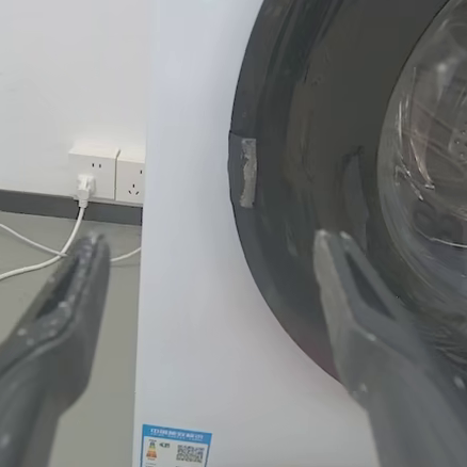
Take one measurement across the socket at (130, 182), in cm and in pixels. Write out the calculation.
True size ≈ 11.5 cm
Edge pixels: (130, 148), (130, 203)
Size in the image = 203 - 148 = 55 px
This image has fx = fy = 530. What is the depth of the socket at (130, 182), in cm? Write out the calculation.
Distance from the camera = focal length * true size / size in the image = 530 * 11.5 / 55 = 110.8 cm
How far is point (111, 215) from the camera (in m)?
1.134
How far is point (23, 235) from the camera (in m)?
1.080
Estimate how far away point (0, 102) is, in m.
1.027
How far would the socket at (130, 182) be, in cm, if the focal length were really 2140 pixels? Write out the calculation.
Distance from the camera = focal length * true size / size in the image = 2140 * 11.5 / 55 = 447.5 cm
